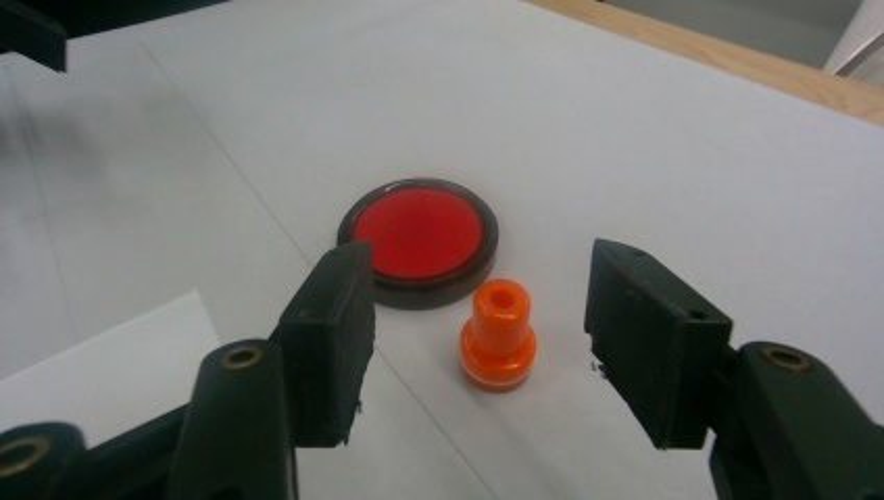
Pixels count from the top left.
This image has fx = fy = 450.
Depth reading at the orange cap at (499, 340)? about 5.6 inches
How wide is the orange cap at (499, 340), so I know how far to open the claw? about 0.9 inches
